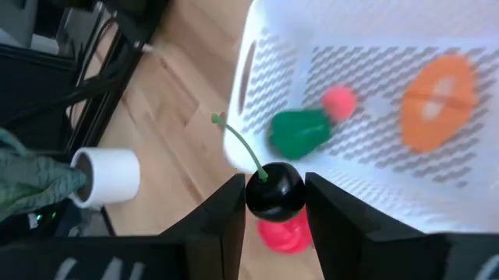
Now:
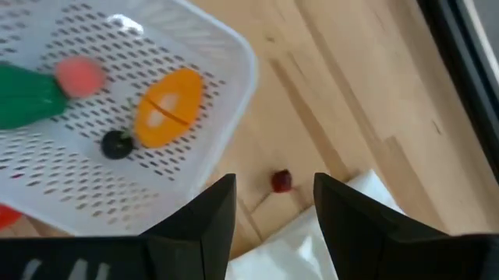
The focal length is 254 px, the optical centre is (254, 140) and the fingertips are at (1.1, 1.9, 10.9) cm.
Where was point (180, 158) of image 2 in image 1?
[468, 155]
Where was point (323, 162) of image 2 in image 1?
out of view
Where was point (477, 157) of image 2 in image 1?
out of view
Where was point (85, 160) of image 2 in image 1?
[357, 178]
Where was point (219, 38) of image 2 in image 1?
out of view
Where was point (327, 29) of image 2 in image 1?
out of view
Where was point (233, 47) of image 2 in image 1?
out of view
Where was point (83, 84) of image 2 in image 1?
[344, 106]
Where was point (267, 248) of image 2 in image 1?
out of view
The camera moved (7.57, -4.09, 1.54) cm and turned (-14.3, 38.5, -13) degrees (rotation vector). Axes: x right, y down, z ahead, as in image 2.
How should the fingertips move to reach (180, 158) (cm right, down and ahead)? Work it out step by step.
In image 1: (468, 155)
Lens distortion: small
Corrected for the turn = (468, 155) rotated by (14.3, -38.5, 13) degrees = (262, 113)
Shift in x = 262 - 180 = 82 px
Pixels from centre = 262 - 254 = 8 px
Depth = (focal length * move right - pixels from centre * move ahead) / shift = (254 * 7.57 - 8 * 1.54) / 82 = (1922.78 - 12.32) / 82 = 1910.46 / 82 = 23.3 cm
Right of the camera = (x - centre x) * depth / focal length = (180 - 254) * 23.3 / 254 = -6.8 cm
Down from the camera = (y - centre y) * depth / focal length = (158 - 140) * 23.3 / 254 = 1.7 cm
Offset = (right, down, depth) - fingertips = (-6.8, 1.7, 23.3) - (1.1, 1.9, 10.9) = (-7.9, -0.2, 12.4) cm
Would closing now pinch that exact spot? no
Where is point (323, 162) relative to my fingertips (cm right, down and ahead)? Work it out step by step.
In image 1: out of view, so can't triangulate
Estimated depth ~ 23.8 cm
Right of the camera = (x - centre x) * depth / focal length = (323 - 254) * 23.8 / 254 = 6.5 cm
Down from the camera = (y - centre y) * depth / focal length = (162 - 140) * 23.8 / 254 = 2.1 cm
Offset = (right, down, depth) - fingertips = (6.5, 2.1, 23.8) - (1.1, 1.9, 10.9) = (5.4, 0.2, 12.9) cm
Would closing now pinch that exact spot? no
